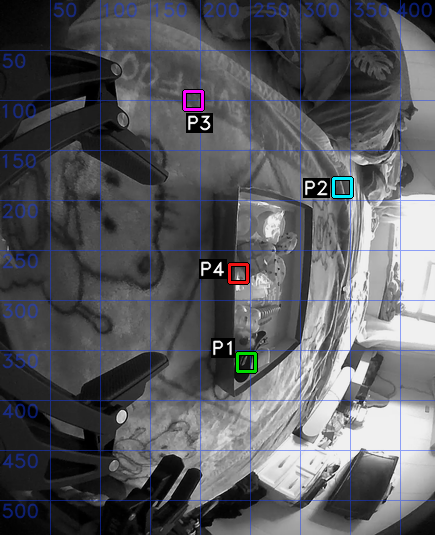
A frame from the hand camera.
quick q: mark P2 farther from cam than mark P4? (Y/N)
Y.
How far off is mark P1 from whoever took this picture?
10.7 inches.
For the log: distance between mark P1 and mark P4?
5.1 inches.
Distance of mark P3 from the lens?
7.8 inches.
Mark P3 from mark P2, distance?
22.2 inches.
